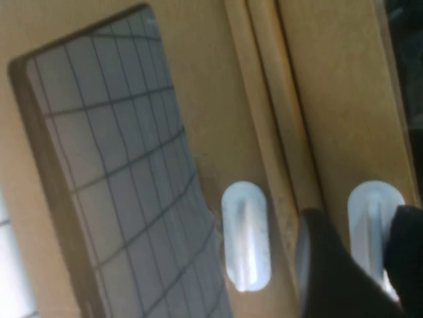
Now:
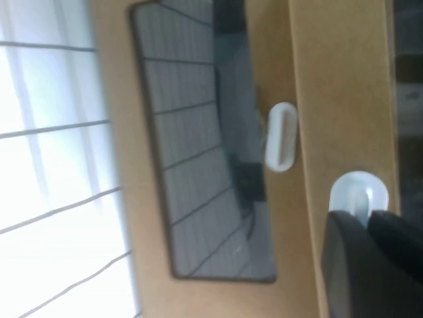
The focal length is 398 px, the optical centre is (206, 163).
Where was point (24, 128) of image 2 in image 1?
out of view
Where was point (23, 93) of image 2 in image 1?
out of view
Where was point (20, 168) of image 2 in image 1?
out of view
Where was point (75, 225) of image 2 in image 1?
out of view
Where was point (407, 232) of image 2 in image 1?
on the gripper
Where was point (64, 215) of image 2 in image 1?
out of view
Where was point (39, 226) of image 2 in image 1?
out of view
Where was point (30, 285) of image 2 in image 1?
out of view
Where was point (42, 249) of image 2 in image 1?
out of view
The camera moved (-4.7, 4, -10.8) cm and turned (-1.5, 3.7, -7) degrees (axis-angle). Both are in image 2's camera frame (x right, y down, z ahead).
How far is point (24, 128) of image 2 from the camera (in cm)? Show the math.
Same point in image 1: out of view, so can't triangulate
Depth by eye ≈ 23.3 cm
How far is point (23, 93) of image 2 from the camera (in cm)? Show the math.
Same point in image 1: out of view, so can't triangulate
Depth by eye ≈ 23.4 cm
